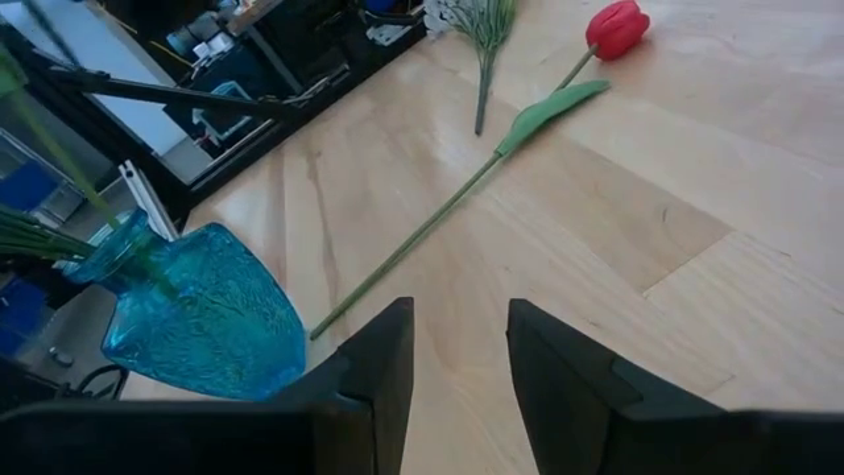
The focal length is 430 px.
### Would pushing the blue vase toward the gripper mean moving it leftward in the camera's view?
no

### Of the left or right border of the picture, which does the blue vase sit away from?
right

